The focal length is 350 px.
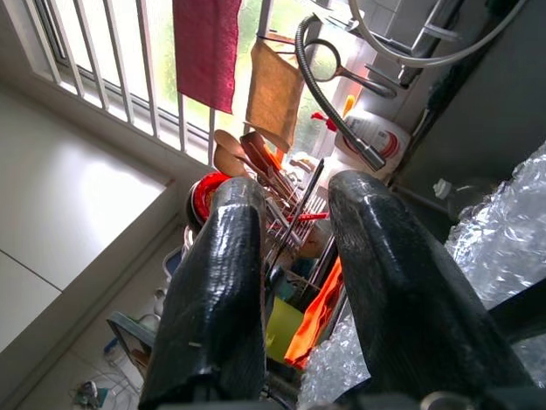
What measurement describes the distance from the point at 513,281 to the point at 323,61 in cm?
61.8

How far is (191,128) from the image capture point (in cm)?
134.5

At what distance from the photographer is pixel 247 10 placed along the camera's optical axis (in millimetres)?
845

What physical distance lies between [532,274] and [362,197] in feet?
0.273

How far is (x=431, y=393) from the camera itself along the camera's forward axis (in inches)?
2.65

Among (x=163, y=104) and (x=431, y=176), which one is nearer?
(x=431, y=176)

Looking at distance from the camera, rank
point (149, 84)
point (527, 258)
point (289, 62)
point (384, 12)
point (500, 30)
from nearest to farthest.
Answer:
1. point (527, 258)
2. point (500, 30)
3. point (384, 12)
4. point (289, 62)
5. point (149, 84)

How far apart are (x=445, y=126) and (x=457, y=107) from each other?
0.036m

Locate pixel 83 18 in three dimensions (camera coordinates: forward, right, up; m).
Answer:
(1.217, -0.668, 0.655)

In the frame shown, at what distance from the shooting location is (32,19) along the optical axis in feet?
4.436

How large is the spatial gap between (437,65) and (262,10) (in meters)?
0.428

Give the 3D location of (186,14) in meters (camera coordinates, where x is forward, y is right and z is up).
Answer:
(0.883, -0.221, 0.486)

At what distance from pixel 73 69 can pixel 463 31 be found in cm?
149.7

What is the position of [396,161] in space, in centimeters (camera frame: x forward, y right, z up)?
(64.4, 22.5, 8.1)

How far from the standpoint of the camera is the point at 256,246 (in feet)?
0.219

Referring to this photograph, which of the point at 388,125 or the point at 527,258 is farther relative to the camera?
the point at 388,125

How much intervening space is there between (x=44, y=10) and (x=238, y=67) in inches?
37.09

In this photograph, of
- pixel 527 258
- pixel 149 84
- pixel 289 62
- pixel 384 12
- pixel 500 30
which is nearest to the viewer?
pixel 527 258

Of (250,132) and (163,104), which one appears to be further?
(163,104)

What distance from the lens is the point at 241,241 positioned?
0.217 feet

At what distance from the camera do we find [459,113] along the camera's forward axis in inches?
20.75

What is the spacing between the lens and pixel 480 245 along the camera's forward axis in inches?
5.98

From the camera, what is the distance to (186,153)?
1.379 m
